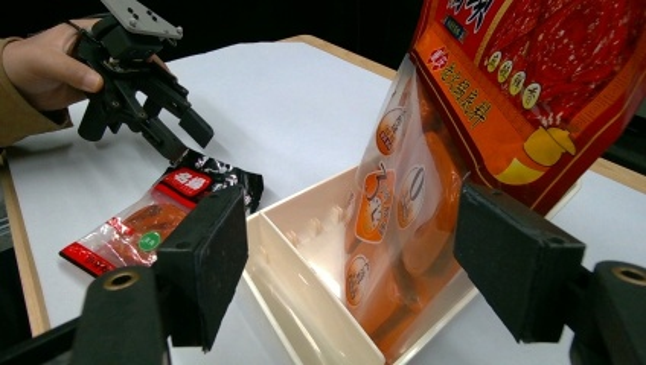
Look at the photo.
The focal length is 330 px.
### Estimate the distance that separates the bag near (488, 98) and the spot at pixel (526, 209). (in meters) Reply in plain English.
The vector from the bag near (488, 98) to the spot at pixel (526, 209) has a length of 0.072 meters.

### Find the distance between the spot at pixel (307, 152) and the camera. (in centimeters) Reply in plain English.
The depth of the spot at pixel (307, 152) is 39.6 centimeters.

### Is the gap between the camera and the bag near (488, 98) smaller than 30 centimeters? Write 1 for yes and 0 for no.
1

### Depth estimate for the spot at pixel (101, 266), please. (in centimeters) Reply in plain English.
Measured from the camera, the spot at pixel (101, 266) is 25.8 centimeters away.

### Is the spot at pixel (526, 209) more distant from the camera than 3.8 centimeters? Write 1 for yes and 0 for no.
1

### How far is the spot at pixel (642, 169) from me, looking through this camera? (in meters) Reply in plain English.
The z-distance from the camera to the spot at pixel (642, 169) is 1.459 meters.

